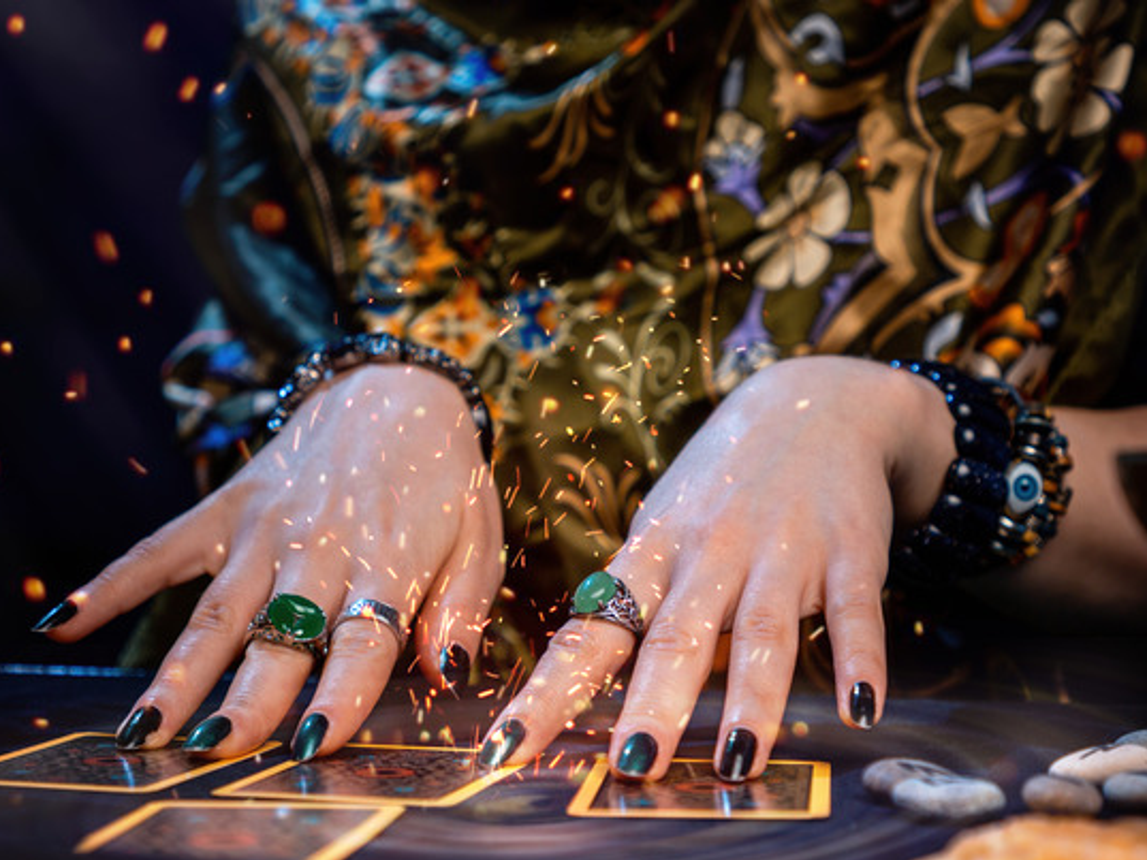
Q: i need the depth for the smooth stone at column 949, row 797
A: 478mm.
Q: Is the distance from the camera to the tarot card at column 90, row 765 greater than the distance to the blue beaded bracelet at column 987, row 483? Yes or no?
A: No.
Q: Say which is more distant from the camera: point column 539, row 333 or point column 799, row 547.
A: Point column 539, row 333.
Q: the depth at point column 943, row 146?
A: 761mm.
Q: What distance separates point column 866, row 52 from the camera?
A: 775mm.
